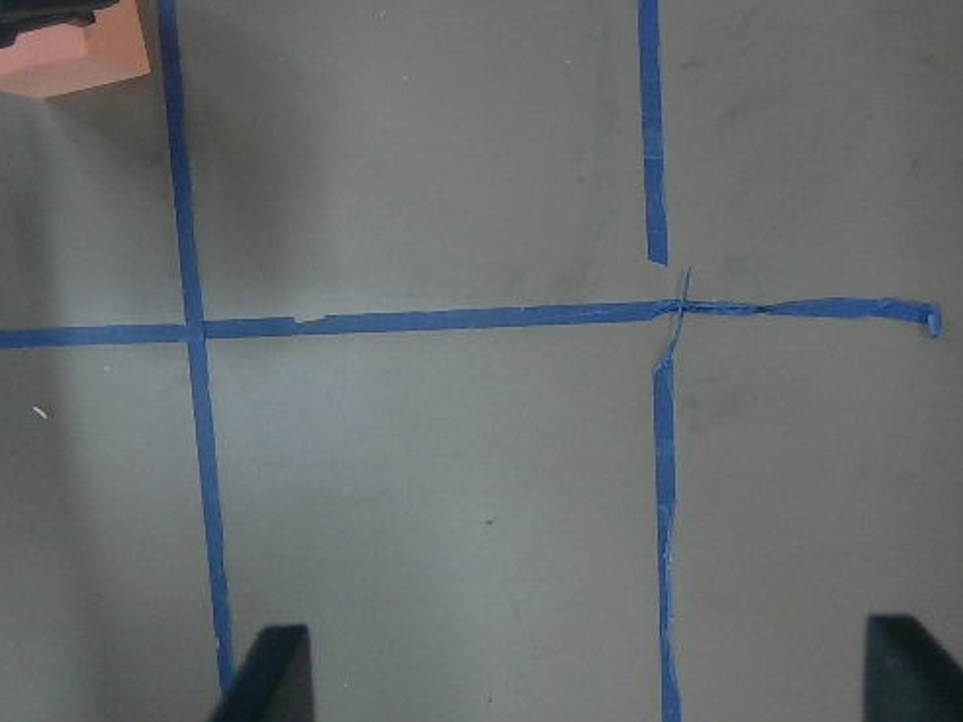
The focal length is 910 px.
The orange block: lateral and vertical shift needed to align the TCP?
Left by 214 mm, then up by 146 mm
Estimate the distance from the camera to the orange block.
Approximately 403 mm
